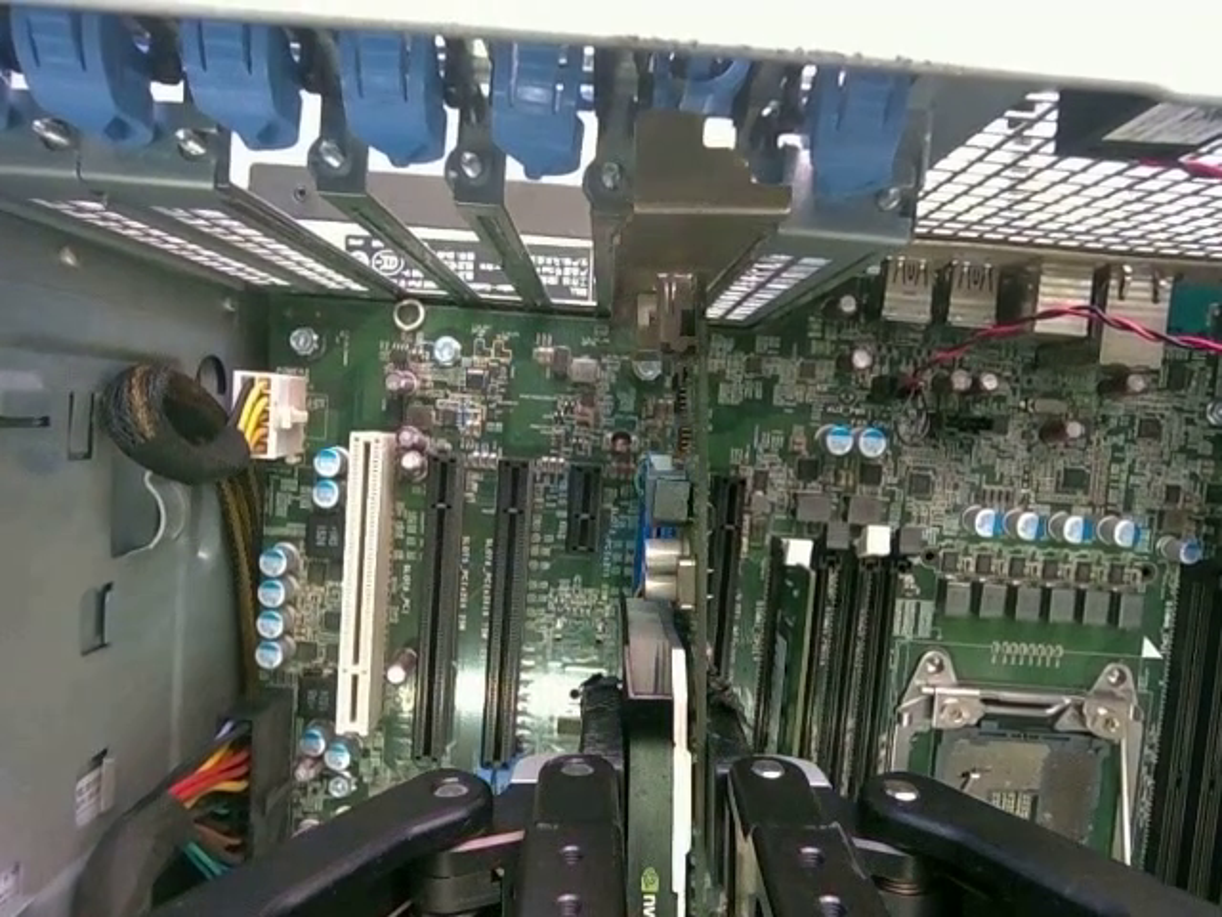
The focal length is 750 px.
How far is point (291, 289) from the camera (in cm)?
20.9
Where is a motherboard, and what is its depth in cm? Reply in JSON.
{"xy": [948, 553], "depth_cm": 22.3}
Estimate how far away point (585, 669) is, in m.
0.224
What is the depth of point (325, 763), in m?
0.221
